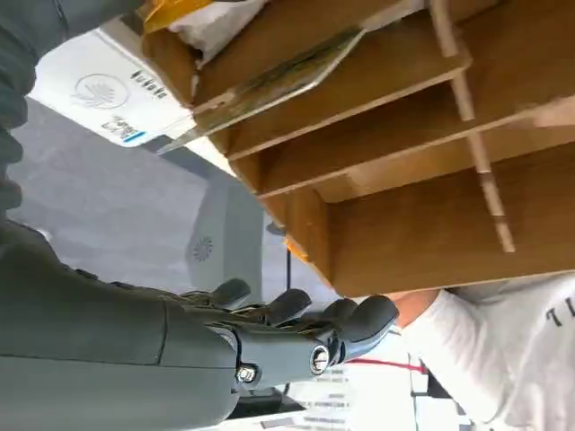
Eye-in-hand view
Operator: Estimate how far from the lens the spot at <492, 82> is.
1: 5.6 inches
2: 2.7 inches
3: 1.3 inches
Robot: 1: 5.6 inches
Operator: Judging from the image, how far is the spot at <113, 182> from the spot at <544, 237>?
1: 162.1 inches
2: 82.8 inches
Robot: 2: 82.8 inches
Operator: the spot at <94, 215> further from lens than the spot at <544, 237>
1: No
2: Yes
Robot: 2: Yes
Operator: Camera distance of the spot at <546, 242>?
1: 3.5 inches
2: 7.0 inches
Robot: 2: 7.0 inches
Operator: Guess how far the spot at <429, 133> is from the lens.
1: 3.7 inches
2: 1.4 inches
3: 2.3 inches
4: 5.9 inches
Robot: 4: 5.9 inches
